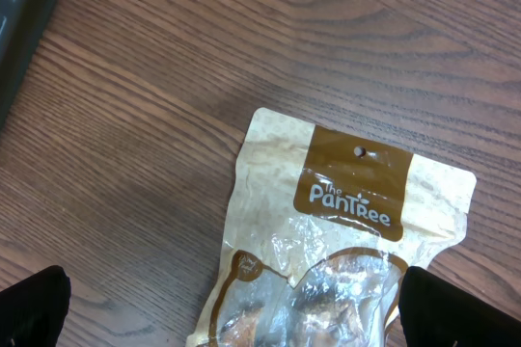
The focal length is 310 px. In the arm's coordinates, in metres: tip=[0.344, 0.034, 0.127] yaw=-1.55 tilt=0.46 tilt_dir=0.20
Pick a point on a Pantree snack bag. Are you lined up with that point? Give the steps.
Pantree snack bag: pixel (347, 211)
Where the gripper would land: (243, 222)
Offset right in the picture: about 0.066 m
Offset up in the picture: about 0.011 m
Picture right, in the arm's axes = (cos(yaw), sin(yaw)) = (cos(-1.55), sin(-1.55)) = (0.021, -1.000)
Picture up, in the arm's axes = (-sin(yaw), cos(yaw)) = (1.000, 0.021)
Move = offset right * picture right + offset up * picture up = 0.066 * (0.021, -1.000) + 0.011 * (1.000, 0.021) = (0.012, -0.066) m
Target = tip + move = (0.344, 0.034) + (0.012, -0.066) = (0.356, -0.032) m
Length of the move = sqrt(0.012^2 + (-0.066)^2) = 0.067 m
Lined up (within 0.02 m)? 0.067 >= 0.02, so no
